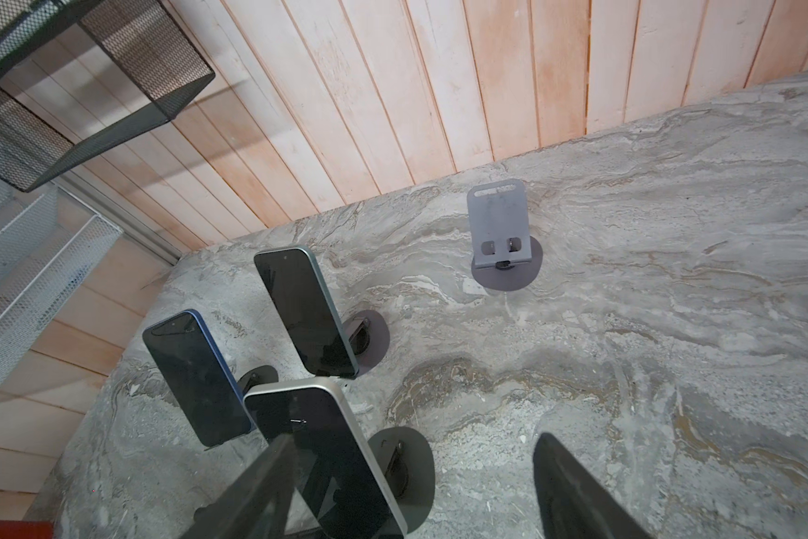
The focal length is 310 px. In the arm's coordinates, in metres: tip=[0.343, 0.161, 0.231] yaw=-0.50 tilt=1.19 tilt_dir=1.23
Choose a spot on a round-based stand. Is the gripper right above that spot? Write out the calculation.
Round-based stand: at (409, 473)
Spot straight below the gripper: (522, 516)
Error right in the picture ≈ -0.098 m
Error up in the picture ≈ 0.033 m
Picture right, in the arm's axes = (cos(yaw), sin(yaw)) = (cos(-0.50), sin(-0.50)) = (0.878, -0.479)
Picture up, in the arm's axes = (-sin(yaw), cos(yaw)) = (0.479, 0.878)
Move = error right * picture right + error up * picture up = -0.098 * (0.878, -0.479) + 0.033 * (0.479, 0.878) = (-0.070, 0.076) m
Goal = tip + move = (0.343, 0.161) + (-0.070, 0.076) = (0.273, 0.237) m
Distance to move = sqrt((-0.070)^2 + 0.076^2) = 0.103 m
Lined up (within 0.02 m)? 0.103 >= 0.02, so no
